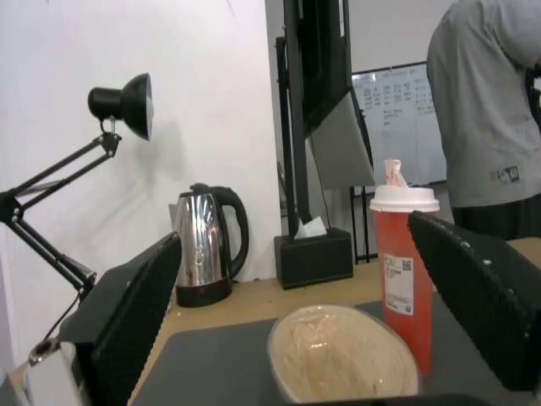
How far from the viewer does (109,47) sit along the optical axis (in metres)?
0.80

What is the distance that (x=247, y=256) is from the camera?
84.7cm

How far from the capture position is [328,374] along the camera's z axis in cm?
34.6

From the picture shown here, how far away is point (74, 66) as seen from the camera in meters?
0.80

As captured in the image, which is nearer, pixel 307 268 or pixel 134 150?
pixel 307 268

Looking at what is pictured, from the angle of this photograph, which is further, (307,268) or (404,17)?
(404,17)

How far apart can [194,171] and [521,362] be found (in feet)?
2.70

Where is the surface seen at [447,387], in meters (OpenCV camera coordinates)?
(0.227, 0.172, 0.346)

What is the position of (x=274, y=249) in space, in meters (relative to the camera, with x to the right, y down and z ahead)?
(0.015, 0.098, 0.848)

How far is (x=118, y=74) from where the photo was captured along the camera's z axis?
0.81 m

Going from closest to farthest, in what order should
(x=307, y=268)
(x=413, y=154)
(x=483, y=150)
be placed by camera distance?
(x=307, y=268) → (x=483, y=150) → (x=413, y=154)

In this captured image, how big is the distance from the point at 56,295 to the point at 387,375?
949 mm

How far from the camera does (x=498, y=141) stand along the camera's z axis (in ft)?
3.52

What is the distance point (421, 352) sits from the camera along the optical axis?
14.24 inches

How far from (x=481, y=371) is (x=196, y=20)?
2.901ft

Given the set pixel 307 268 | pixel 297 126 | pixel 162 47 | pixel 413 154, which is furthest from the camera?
pixel 413 154

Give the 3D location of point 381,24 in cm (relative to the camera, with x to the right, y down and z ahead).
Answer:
(114.3, -139.8, 278.1)

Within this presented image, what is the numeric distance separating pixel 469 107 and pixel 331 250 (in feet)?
2.80

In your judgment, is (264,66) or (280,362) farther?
(264,66)

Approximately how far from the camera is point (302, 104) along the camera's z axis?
1.05 m

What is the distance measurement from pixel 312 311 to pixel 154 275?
34.4 centimetres

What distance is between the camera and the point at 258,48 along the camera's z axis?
817 millimetres

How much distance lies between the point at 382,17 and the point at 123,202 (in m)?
2.91
